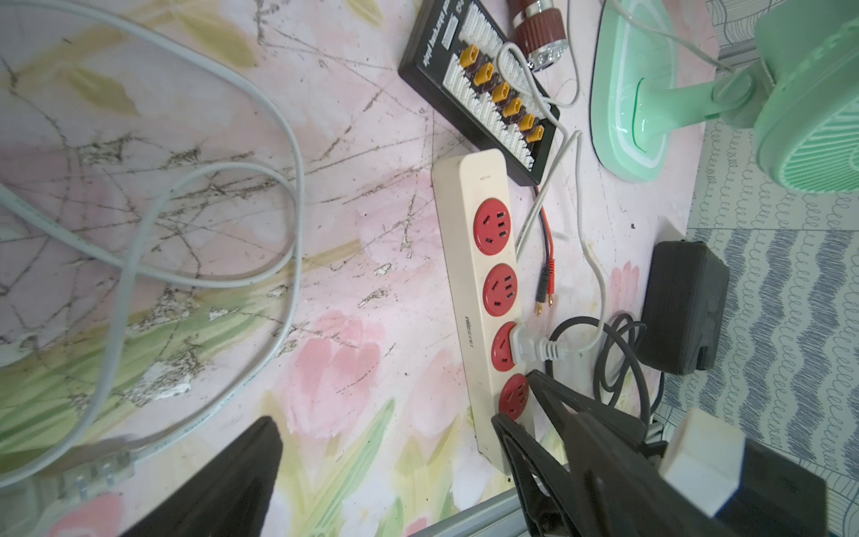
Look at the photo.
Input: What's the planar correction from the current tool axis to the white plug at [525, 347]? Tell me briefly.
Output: The gripper should go 81 mm right and 78 mm down.
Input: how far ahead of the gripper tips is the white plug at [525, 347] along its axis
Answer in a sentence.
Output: The approach-axis offset between the TCP and the white plug at [525, 347] is 124 mm.
